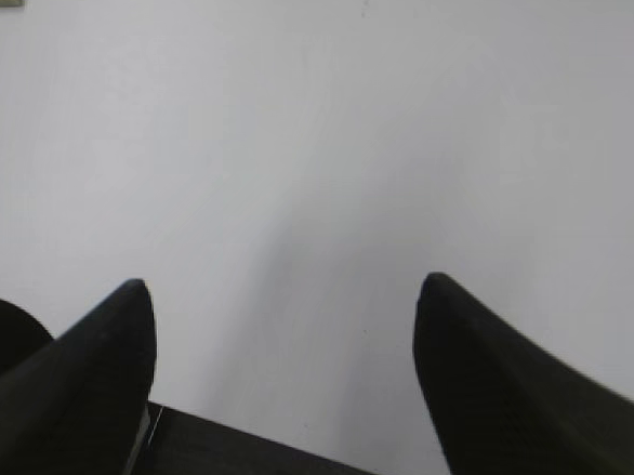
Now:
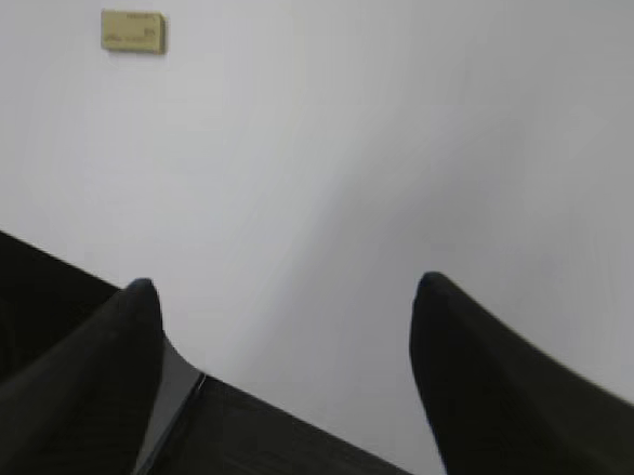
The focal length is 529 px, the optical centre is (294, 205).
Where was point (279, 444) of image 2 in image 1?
[250, 473]
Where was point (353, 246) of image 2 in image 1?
[274, 204]
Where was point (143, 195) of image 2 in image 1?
[17, 173]
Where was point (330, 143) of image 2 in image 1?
[233, 90]
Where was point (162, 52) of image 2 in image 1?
[20, 4]
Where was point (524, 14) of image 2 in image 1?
out of view
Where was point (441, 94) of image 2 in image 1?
[348, 24]
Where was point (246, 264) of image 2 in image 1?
[153, 241]
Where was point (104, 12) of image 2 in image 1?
out of view
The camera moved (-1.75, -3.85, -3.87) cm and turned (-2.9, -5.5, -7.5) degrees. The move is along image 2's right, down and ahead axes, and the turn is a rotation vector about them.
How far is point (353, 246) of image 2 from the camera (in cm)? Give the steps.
In image 1: (274, 204)
Lens distortion: small
Without the rotation = (274, 204) rotated by (2.9, 5.5, 7.5) degrees = (327, 178)
Disparity in y = 178 - 246 = -68 px
Pixels from centre = 178 - 205 = -27 px
Depth = (focal length * move down - pixels from centre * move ahead) / disparity = (529 * (-3.85) - (-27) * (-3.87)) / (-68) = (-2036.65 - 104.49) / (-68) = -2141.14 / (-68) = 31.5 cm
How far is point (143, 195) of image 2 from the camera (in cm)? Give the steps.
In image 1: (17, 173)
Lens distortion: small
Without the rotation = (17, 173) rotated by (2.9, 5.5, 7.5) degrees = (85, 117)
Disparity in y = 117 - 195 = -78 px
Pixels from centre = 117 - 205 = -88 px
Depth = (focal length * move down - pixels from centre * move ahead) / disparity = (529 * (-3.85) - (-88) * (-3.87)) / (-78) = (-2036.65 - 340.56) / (-78) = -2377.21 / (-78) = 30.5 cm
